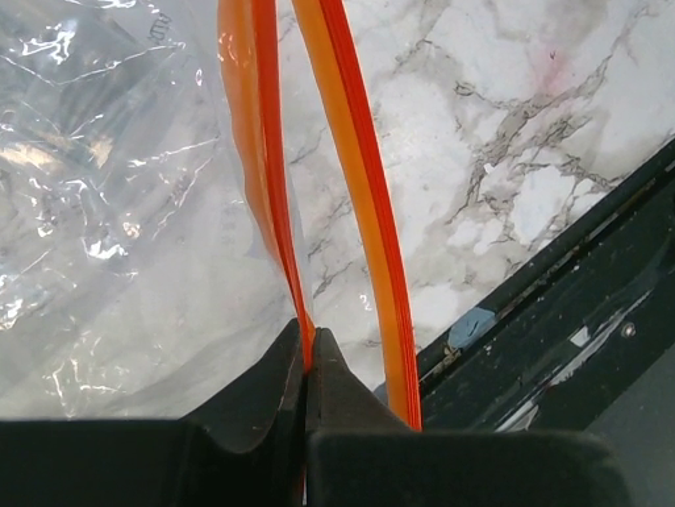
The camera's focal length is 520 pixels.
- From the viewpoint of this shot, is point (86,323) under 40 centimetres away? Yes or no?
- yes
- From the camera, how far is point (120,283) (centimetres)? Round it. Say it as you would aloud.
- twenty-six centimetres
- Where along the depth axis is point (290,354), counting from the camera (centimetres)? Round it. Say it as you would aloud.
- eleven centimetres
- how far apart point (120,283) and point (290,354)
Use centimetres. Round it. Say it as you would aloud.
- eighteen centimetres
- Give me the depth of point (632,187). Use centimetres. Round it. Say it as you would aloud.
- thirty-eight centimetres
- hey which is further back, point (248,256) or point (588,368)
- point (588,368)
